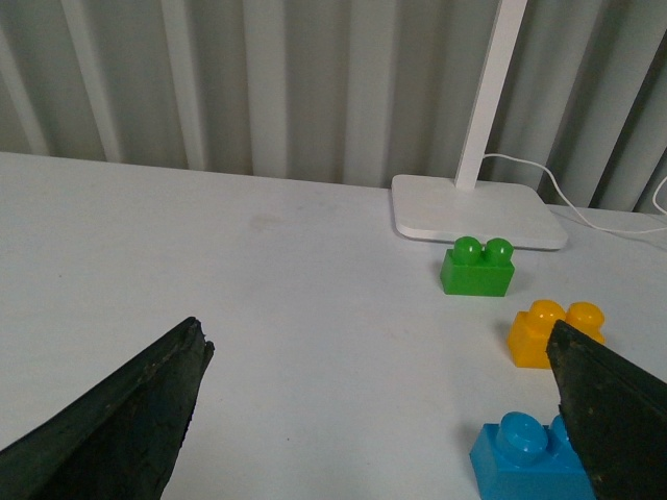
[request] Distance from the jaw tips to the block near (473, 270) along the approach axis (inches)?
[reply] 11.4in
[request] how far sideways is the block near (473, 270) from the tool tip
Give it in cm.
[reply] 13.7cm to the right
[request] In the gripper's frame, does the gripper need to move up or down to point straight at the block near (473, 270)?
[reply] down
